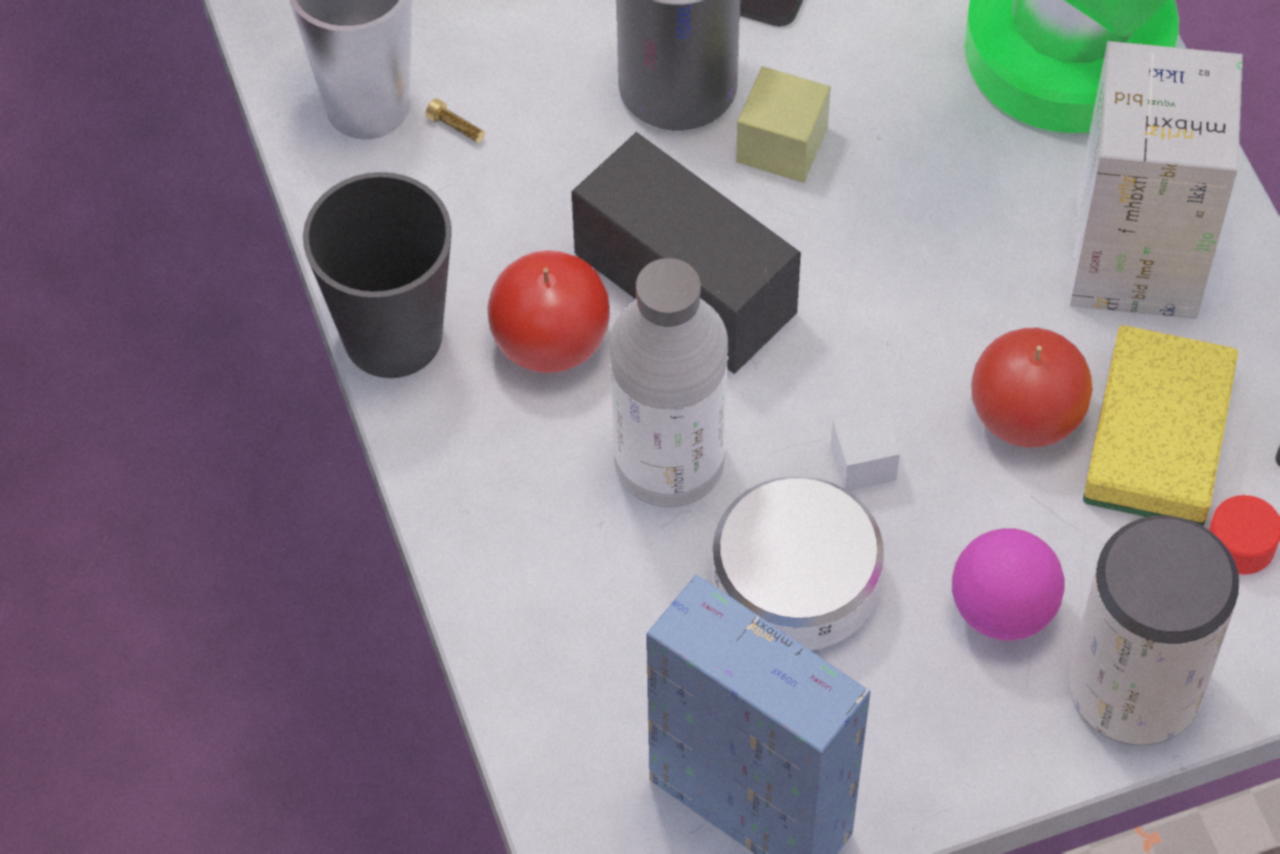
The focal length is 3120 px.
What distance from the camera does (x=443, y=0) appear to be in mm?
1754

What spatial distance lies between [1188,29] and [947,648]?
1096 millimetres

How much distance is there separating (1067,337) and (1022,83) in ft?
0.476

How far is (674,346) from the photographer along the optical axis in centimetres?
147.6

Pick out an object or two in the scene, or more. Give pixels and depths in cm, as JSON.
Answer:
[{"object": "cylinder", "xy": [1248, 531], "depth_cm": 155.6}, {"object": "bottle", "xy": [668, 388], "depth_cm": 149.0}]

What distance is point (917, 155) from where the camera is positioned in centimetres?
169.8

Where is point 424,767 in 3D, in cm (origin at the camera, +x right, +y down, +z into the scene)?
(-15.2, 24.0, 220.2)

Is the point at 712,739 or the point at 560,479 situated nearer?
the point at 712,739

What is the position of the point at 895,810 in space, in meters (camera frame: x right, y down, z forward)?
(0.123, 0.185, 1.508)

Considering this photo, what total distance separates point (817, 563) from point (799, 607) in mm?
26

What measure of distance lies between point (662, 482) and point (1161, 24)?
1.277 ft

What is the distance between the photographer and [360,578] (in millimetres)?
2276

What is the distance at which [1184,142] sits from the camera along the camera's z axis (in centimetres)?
153.1

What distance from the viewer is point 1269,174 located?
8.019 feet

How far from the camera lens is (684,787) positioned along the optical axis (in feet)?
4.892

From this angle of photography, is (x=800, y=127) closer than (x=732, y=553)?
No

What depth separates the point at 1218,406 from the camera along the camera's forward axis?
158.8 centimetres

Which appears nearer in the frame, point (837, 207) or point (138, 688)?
point (837, 207)
